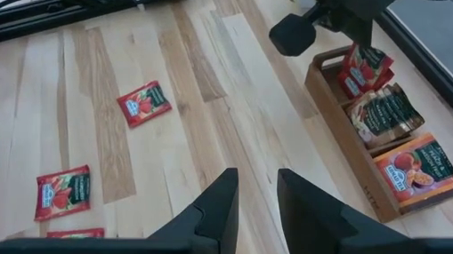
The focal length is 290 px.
Input: I need to know whether the red tea sachet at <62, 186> is too wide for fingers that open to 15 cm. Is it?
Output: No.
Input: Pick the wooden box at <321, 83> as your reference: is the red tea sachet to the left or to the right in the frame?
Output: Left.
Input: To be placed on the wooden box at <321, 83>, does the red tea sachet have to go down or up in the frame?
Output: Up.
